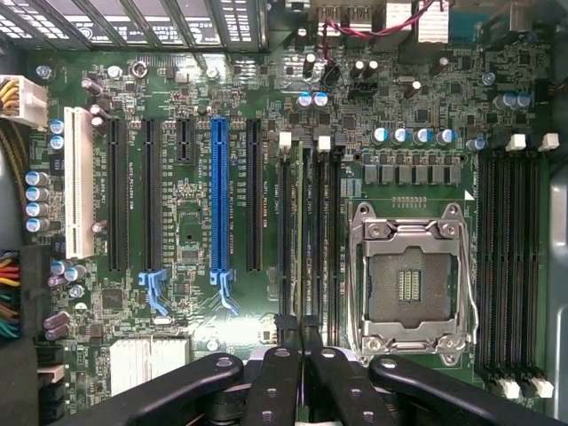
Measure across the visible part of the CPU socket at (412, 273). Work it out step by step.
Actual size ≈ 8.3 cm
Opposite edges: (412, 353), (413, 219)
Size in the image = √((413 - 412)² + (353 - 219)²) = 134 px
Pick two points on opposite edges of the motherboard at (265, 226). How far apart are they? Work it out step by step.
Actual size ≈ 31.3 cm
Opposite edges: (32, 232), (541, 221)
Size in the image = √((541 - 32)² + (232 - 221)²) = 509 px
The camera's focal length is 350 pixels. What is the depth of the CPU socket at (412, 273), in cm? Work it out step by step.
Depth = focal length · actual size / size in the image = 350 · 8.3 / 134 = 21.7 cm
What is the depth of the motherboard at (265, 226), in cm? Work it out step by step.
Depth = focal length · actual size / size in the image = 350 · 31.3 / 509 = 21.5 cm
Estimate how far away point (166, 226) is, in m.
0.214
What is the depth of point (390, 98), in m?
0.217
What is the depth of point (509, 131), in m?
0.209
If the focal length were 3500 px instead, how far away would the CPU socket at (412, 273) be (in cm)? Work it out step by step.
Depth = focal length · actual size / size in the image = 3500 · 8.3 / 134 = 216.8 cm
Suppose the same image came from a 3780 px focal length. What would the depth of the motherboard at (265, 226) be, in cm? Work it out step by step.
Depth = focal length · actual size / size in the image = 3780 · 31.3 / 509 = 232.4 cm
